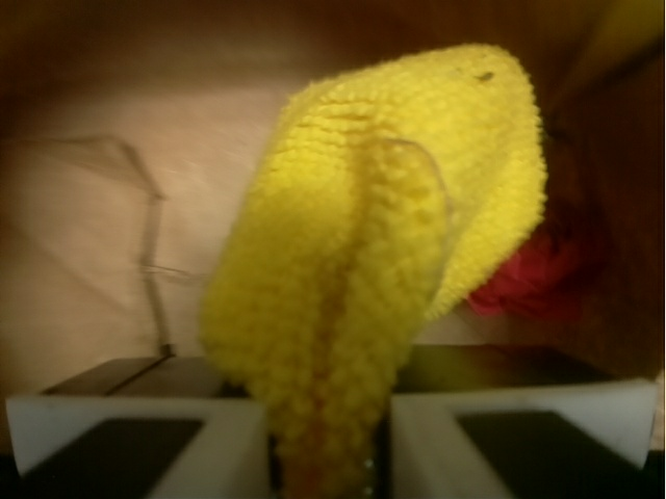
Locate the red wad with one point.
<526, 274>
